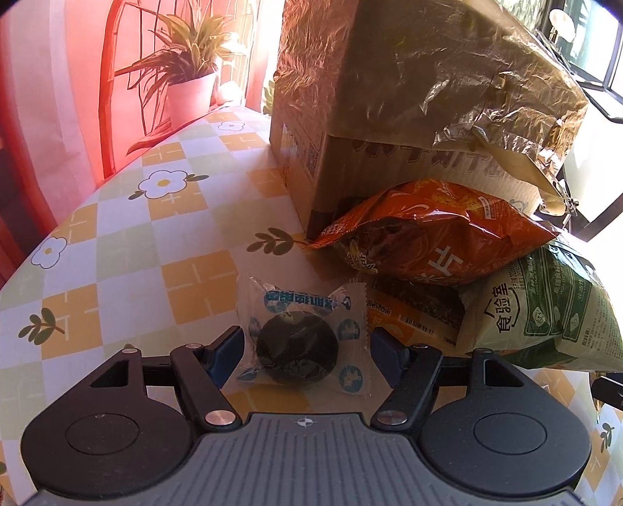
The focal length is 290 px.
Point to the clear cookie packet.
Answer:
(301,336)

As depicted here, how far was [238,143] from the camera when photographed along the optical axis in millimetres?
352

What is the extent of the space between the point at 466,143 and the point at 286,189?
0.587 feet

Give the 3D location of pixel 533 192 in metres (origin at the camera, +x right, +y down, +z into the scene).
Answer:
(0.255, -0.080, 0.244)

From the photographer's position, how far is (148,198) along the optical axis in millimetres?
254

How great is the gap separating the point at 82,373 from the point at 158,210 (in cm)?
16.1

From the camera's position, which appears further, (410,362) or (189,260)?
(189,260)

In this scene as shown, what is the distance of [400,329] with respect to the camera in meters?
0.171

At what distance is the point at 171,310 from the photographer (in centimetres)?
18.1

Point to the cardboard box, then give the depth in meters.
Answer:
(409, 96), 0.150 meters

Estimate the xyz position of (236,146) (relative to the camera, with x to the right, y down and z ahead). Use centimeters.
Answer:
(-8.8, -15.1, 34.7)

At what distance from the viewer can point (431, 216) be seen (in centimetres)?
12.4

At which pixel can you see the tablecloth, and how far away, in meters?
(117, 250), 0.206 meters

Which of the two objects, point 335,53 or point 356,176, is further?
point 356,176

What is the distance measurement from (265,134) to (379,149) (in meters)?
0.253

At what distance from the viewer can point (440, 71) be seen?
0.138 meters

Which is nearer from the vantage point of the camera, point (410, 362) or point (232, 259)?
point (410, 362)

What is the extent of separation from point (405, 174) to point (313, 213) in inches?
2.94

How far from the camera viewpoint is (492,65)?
0.133 m

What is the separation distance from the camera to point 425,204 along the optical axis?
13.1cm
